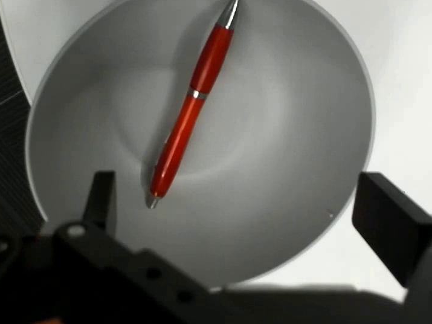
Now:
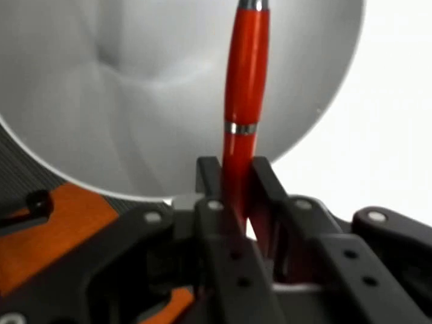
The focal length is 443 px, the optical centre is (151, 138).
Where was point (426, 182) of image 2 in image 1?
hidden
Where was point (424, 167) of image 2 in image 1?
hidden
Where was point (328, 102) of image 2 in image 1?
[342, 210]
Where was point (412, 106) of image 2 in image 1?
hidden
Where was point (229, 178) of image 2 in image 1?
on the gripper
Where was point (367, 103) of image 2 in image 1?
hidden
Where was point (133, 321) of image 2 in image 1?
on the gripper
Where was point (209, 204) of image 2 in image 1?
on the gripper
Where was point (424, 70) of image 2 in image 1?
[423, 168]
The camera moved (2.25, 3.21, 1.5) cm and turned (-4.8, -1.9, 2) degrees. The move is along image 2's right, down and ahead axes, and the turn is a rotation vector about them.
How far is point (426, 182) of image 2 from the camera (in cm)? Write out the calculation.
Same point in image 1: hidden, so can't triangulate
Estimated depth ~ 33.1 cm
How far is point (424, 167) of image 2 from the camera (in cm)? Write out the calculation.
Same point in image 1: hidden, so can't triangulate
Estimated depth ~ 32.4 cm
